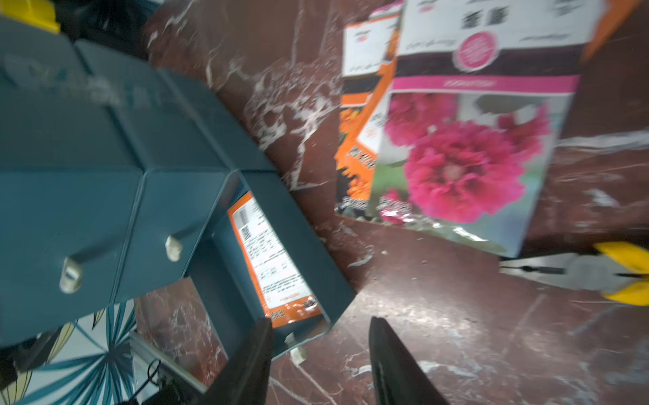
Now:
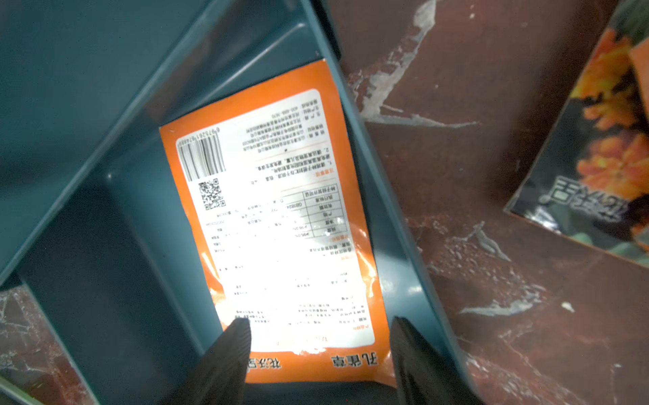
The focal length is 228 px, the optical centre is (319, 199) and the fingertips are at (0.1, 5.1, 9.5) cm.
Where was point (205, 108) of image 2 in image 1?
[239, 199]
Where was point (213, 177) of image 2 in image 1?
[245, 225]
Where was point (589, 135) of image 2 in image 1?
[347, 180]
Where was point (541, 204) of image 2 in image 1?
[342, 209]
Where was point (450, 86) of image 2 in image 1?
[315, 170]
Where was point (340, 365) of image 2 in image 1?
[304, 308]
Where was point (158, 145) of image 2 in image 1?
[227, 217]
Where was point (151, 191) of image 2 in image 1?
[226, 240]
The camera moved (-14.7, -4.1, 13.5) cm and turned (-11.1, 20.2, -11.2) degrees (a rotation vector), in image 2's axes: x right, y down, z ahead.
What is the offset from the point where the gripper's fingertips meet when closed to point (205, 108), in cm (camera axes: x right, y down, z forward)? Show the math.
In image 1: (239, 199)
Lens distortion: small
Corrected for the turn = (239, 199) rotated by (11.1, -20.2, 11.2) degrees = (134, 120)
Shift in x = 134 - 205 = -71 px
Pixels from centre = 134 - 319 = -185 px
Depth = (focal length * move right - pixels from centre * move ahead) / shift = (228 * (-14.7) - (-185) * 13.5) / (-71) = (-3351.6 - (-2497.5)) / (-71) = -854.1 / (-71) = 12.0 cm
Right of the camera ≈ -6.0 cm
Down from the camera ≈ -4.5 cm
From the fingertips = (right, down, depth) - fingertips = (-6.0, -4.5, 12.0) - (0.1, 5.1, 9.5) = (-6.1, -9.6, 2.5) cm
Between the fingers? no
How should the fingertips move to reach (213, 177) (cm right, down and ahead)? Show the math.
In image 1: (245, 225)
Lens distortion: small
Corrected for the turn = (245, 225) rotated by (11.1, -20.2, 11.2) degrees = (140, 154)
Shift in x = 140 - 213 = -73 px
Pixels from centre = 140 - 319 = -179 px
Depth = (focal length * move right - pixels from centre * move ahead) / shift = (228 * (-14.7) - (-179) * 13.5) / (-73) = (-3351.6 - (-2416.5)) / (-73) = -935.1 / (-73) = 12.8 cm
Right of the camera = (x - centre x) * depth / focal length = (213 - 319) * 12.8 / 228 = -6.0 cm
Down from the camera = (y - centre y) * depth / focal length = (177 - 199) * 12.8 / 228 = -1.2 cm
From the fingertips = (right, down, depth) - fingertips = (-6.0, -1.2, 12.8) - (0.1, 5.1, 9.5) = (-6.1, -6.3, 3.3) cm
Between the fingers? no
